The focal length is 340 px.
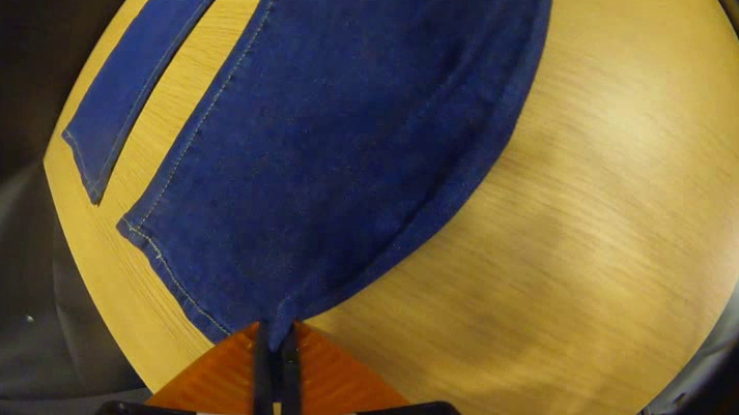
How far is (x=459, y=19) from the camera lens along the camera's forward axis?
0.137 metres

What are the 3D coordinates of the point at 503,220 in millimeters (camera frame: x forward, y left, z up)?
(124, -53, -7)

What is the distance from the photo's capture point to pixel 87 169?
25.6cm

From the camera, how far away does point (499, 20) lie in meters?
0.130

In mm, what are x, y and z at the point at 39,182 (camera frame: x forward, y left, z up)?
(355, 552, 35)

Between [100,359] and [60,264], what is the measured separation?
8.09 inches

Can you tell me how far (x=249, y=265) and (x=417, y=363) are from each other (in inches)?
3.92

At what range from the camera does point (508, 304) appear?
118mm

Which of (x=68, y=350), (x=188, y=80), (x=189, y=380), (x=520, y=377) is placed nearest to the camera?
(x=189, y=380)

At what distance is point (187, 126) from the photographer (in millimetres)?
197

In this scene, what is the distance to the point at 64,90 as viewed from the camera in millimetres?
331

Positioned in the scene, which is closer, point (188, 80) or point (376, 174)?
point (376, 174)

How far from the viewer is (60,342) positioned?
32.7 cm

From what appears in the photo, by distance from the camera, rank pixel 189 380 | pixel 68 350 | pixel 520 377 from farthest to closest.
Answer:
pixel 68 350, pixel 520 377, pixel 189 380

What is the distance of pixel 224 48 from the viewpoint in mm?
202

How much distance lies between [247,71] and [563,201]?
0.624 ft

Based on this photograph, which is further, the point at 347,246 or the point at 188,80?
the point at 188,80

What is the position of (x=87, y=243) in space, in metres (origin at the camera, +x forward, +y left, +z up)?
(0.233, 0.265, -0.048)

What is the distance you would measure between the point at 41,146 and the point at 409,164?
1.949 feet

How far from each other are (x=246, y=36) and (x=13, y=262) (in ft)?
1.835

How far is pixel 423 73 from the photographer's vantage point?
0.463ft

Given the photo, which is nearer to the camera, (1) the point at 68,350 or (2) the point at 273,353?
(2) the point at 273,353

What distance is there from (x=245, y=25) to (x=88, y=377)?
0.598 m
